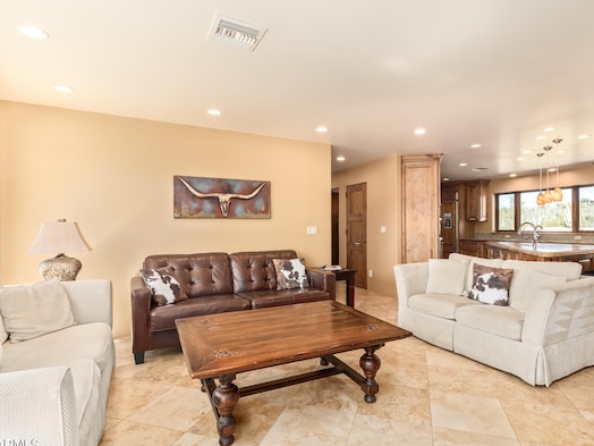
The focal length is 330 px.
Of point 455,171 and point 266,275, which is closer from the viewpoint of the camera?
point 266,275

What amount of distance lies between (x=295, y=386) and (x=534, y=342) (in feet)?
5.98

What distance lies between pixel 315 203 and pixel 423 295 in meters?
2.05

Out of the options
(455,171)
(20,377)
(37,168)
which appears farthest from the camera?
(455,171)

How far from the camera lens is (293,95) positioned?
10.0ft

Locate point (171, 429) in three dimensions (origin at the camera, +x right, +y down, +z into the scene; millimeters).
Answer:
(-733, 1224, 2013)

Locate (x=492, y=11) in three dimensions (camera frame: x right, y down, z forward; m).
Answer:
(1.09, -1.17, 1.74)

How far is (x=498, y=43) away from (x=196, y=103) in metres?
2.65

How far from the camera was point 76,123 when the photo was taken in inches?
145

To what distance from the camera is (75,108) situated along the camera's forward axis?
11.9 ft

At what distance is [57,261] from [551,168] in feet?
26.7

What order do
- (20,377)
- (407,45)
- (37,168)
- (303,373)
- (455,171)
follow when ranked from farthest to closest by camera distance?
1. (455,171)
2. (37,168)
3. (303,373)
4. (407,45)
5. (20,377)

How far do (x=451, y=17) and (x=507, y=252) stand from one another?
4.20 m

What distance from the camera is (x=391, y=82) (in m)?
2.68

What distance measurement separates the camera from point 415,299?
11.2 feet

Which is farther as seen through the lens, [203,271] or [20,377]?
[203,271]

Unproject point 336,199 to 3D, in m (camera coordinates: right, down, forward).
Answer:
(0.97, -0.57, 7.86)

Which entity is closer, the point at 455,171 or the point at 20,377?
the point at 20,377

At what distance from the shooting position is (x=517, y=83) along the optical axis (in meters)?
2.59

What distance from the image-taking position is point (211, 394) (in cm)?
211

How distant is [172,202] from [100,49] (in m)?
1.93

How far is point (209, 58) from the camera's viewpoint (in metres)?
2.43

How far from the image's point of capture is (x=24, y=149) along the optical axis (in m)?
3.53
